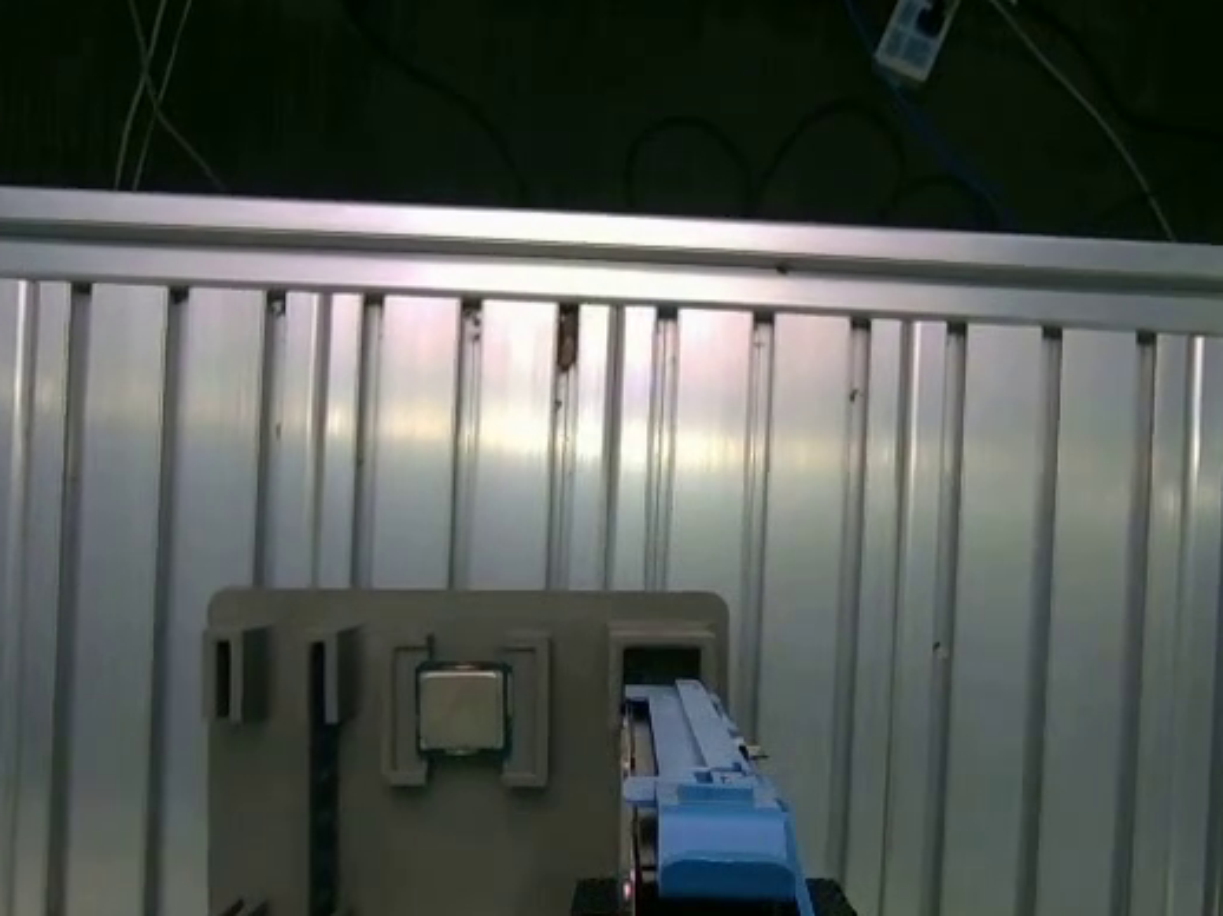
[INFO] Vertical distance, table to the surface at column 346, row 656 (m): 0.021
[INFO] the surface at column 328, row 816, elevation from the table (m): 0.017
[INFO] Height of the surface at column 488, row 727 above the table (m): 0.021
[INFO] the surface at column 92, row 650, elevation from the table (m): 0.000
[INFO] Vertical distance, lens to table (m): 0.383
